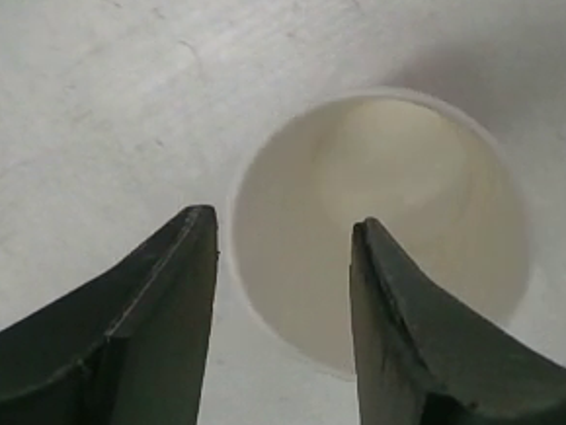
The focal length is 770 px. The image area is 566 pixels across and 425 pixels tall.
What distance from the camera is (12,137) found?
33.1 cm

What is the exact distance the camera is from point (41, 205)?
338 millimetres

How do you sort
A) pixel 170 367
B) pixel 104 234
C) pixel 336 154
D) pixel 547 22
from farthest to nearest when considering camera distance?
1. pixel 104 234
2. pixel 336 154
3. pixel 547 22
4. pixel 170 367

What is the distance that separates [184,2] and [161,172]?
71 millimetres

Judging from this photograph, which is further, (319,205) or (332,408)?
(332,408)

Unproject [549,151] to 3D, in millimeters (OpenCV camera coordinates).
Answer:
(102, -23, 289)

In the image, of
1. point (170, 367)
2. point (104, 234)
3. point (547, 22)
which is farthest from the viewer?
point (104, 234)

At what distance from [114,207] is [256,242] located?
0.114 metres

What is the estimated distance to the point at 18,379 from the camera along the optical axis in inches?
2.84

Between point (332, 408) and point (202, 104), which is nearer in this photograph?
point (202, 104)

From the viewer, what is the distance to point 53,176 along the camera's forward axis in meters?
0.333

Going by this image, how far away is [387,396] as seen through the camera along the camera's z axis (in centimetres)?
8.9

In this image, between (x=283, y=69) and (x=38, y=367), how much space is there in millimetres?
236

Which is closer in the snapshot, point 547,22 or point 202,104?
point 547,22

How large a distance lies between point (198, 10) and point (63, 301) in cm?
22.0

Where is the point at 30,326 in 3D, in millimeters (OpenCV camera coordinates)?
(-29, 13, 92)

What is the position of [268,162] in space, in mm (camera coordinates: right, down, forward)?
(-4, -15, 233)

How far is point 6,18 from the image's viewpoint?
1.040 ft

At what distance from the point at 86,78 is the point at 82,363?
257 millimetres

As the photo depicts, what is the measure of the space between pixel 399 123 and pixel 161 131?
0.098 metres

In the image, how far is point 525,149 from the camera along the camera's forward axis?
0.953ft

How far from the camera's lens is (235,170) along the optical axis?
12.45 inches

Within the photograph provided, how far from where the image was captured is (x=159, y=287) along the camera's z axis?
104 millimetres
